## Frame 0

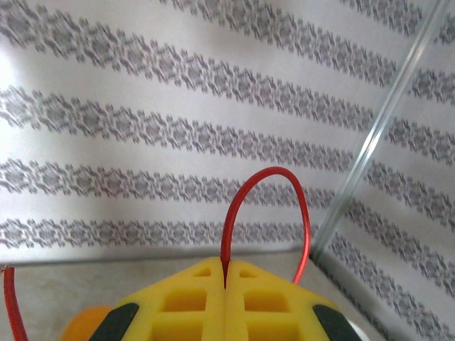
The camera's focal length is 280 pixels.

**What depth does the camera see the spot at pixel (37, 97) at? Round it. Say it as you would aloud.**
Forty-nine centimetres

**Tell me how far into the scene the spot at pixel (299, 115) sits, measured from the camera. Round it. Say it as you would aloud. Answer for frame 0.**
Seventy-two centimetres

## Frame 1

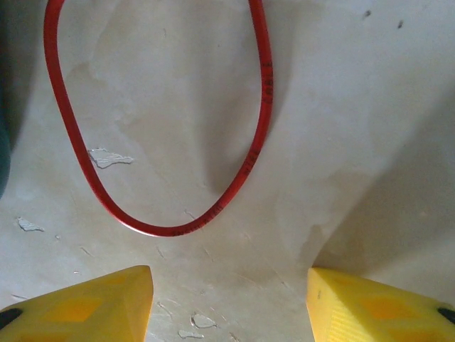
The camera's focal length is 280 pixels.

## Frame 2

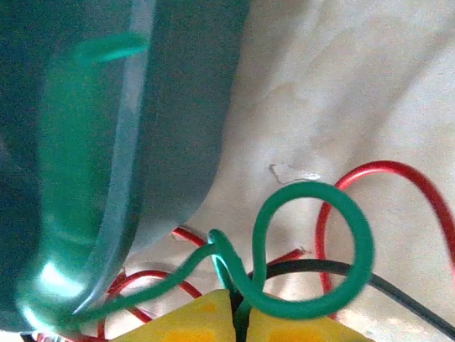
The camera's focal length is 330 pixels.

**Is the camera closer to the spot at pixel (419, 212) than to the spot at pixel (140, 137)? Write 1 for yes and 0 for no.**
0

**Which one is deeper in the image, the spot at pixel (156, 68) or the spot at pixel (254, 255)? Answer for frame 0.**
The spot at pixel (254, 255)

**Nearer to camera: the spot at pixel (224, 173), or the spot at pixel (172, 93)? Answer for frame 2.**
The spot at pixel (172, 93)

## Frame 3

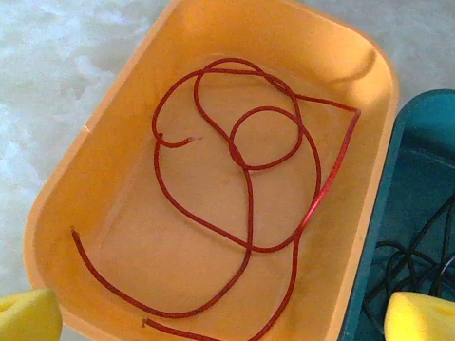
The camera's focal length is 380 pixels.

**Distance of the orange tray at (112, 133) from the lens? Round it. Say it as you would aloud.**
Twenty-three centimetres

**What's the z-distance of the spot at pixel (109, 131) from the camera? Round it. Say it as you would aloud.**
Twenty-two centimetres

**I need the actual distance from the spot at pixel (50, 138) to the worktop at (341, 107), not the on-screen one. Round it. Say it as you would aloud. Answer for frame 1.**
Ten centimetres

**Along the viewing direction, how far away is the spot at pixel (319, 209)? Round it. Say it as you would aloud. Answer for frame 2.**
Eleven centimetres

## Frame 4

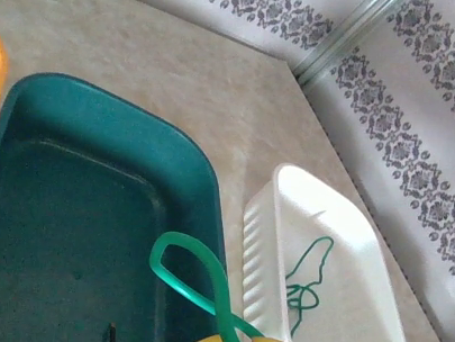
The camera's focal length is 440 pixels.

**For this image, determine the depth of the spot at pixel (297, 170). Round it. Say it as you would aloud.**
Forty-seven centimetres

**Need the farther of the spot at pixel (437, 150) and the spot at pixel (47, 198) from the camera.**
The spot at pixel (437, 150)

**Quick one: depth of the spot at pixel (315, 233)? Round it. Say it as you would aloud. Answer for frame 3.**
Twenty-six centimetres

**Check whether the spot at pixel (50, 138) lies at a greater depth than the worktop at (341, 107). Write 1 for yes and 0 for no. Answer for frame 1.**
1

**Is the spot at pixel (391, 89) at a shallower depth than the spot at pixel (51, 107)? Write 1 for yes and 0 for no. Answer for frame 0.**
0

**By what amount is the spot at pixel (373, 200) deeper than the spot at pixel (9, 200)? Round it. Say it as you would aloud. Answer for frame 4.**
Forty-six centimetres

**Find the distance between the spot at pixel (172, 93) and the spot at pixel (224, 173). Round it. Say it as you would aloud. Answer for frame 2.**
Six centimetres

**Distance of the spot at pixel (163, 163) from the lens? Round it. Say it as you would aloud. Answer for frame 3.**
Twenty-seven centimetres

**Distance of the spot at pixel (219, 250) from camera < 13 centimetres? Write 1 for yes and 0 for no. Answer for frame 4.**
0

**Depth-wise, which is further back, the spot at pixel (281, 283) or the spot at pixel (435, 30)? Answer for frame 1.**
The spot at pixel (281, 283)

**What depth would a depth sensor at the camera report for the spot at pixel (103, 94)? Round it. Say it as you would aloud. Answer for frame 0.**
Fifty-three centimetres

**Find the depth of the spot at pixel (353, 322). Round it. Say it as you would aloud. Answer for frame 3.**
Eighteen centimetres

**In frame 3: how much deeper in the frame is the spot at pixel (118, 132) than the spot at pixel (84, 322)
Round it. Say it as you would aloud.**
Seven centimetres

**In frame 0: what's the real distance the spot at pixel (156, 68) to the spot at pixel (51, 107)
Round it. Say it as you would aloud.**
Twenty centimetres

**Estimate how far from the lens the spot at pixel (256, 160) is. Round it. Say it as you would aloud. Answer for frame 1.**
Eight centimetres

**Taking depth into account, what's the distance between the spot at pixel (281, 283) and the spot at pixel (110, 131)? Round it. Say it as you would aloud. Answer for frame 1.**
Eight centimetres

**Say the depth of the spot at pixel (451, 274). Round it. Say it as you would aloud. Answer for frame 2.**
Ten centimetres

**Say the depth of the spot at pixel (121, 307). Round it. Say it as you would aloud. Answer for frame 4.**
Thirty-one centimetres

